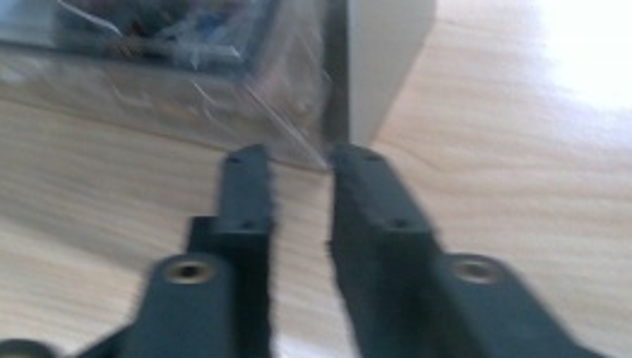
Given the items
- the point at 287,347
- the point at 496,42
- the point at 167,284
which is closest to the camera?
the point at 167,284

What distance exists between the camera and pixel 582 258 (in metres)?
0.176

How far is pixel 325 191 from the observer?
20.9cm

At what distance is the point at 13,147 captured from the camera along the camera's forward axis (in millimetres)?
259

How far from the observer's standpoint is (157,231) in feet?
0.674

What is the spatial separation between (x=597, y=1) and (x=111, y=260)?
0.856 feet

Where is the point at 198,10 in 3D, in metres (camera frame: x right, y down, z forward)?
(-0.044, -0.062, 0.188)

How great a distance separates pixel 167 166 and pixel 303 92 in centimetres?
8.7

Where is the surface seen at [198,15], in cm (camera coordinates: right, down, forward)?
(-4.3, -6.0, 18.6)

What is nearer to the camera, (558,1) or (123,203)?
(123,203)

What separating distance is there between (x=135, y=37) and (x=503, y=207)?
142mm

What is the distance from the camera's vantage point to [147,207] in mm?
215

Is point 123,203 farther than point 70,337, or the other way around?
point 123,203

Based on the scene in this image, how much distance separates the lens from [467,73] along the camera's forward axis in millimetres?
248

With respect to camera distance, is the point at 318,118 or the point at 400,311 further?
the point at 318,118

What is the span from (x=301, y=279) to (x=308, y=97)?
6.3 centimetres

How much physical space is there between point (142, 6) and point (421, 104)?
12.6 cm

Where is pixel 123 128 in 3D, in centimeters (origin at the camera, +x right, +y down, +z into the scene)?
(-9.8, -2.6, 25.6)

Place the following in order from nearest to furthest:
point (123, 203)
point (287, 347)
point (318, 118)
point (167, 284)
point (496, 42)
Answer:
point (167, 284) → point (287, 347) → point (318, 118) → point (123, 203) → point (496, 42)

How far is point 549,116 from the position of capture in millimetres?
221

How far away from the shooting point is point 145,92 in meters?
0.196

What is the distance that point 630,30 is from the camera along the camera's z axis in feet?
0.828

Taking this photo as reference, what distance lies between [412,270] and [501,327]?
1.7 cm
